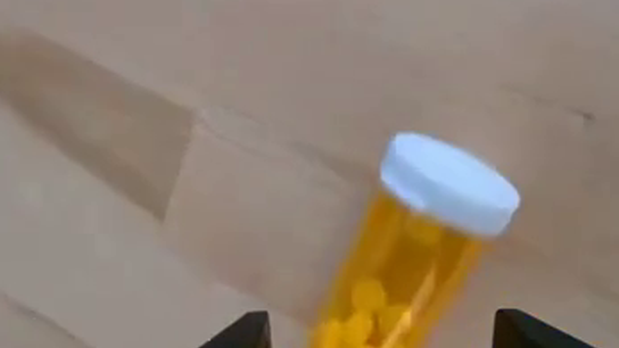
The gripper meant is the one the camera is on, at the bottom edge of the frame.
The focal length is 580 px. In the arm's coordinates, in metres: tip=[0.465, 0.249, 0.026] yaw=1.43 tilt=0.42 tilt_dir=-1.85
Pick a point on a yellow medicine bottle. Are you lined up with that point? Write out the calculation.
Yellow medicine bottle: at (445, 204)
Going straight down, the gripper lands at: (418, 297)
Error right in the picture ~ 0.006 m
Error up in the picture ~ 0.023 m
Picture right, in the arm's axes = (cos(yaw), sin(yaw)) = (cos(1.43), sin(1.43)) = (0.140, 0.990)
Picture up, in the arm's axes = (-sin(yaw), cos(yaw)) = (-0.990, 0.140)
Move = error right * picture right + error up * picture up = 0.006 * (0.140, 0.990) + 0.023 * (-0.990, 0.140) = (-0.022, 0.009) m
New position = tip + move = (0.465, 0.249) + (-0.022, 0.009) = (0.443, 0.258) m
Length of the move = sqrt((-0.022)**2 + 0.009**2) = 0.024 m
Lined up (within 0.02 m)? 0.024 >= 0.02, so no
